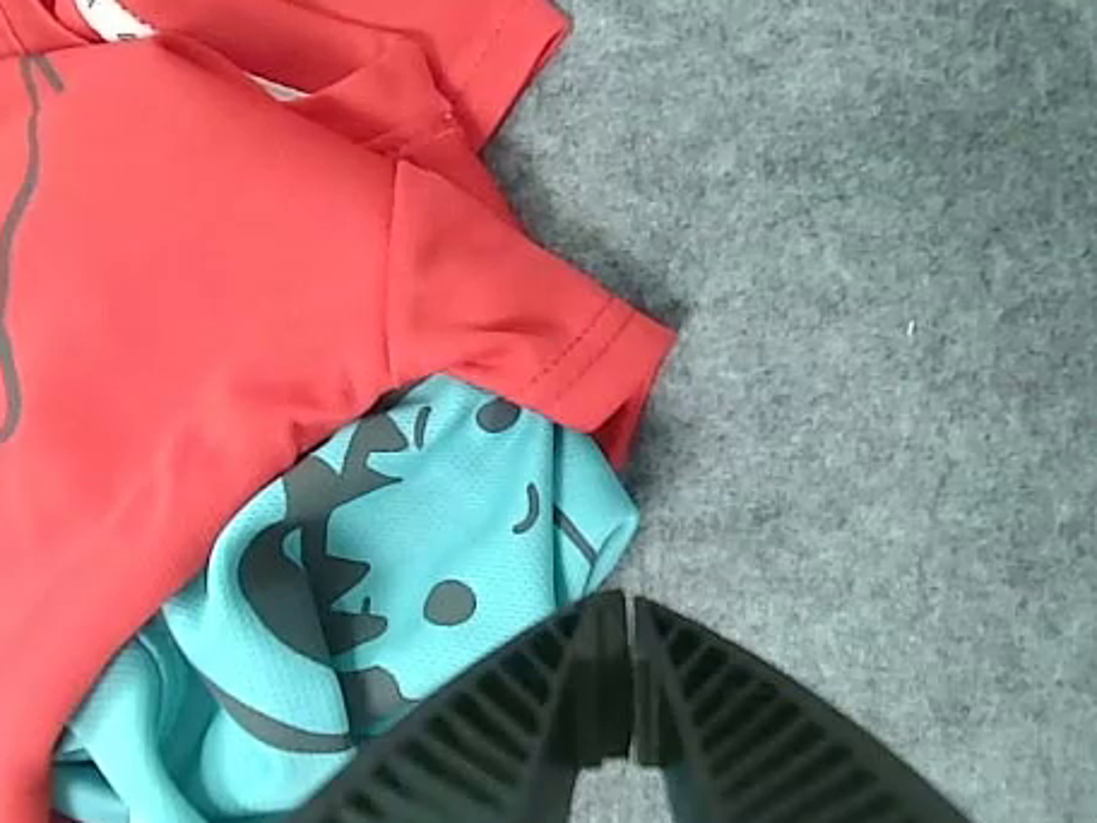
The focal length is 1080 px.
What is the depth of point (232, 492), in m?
0.21
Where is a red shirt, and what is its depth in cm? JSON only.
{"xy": [196, 265], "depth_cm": 21.2}
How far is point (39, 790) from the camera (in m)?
0.21
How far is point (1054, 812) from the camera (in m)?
0.26
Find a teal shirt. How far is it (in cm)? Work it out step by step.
Position in the image: (388, 626)
Edges: (69, 819), (568, 429)
Size in the image = √((568 − 69)² + (819 − 429)²) = 633 px
Physical size ≈ 12.4 cm
Depth = focal length × physical size / size in the image = 1080 × 12.4 / 633 = 21.2 cm
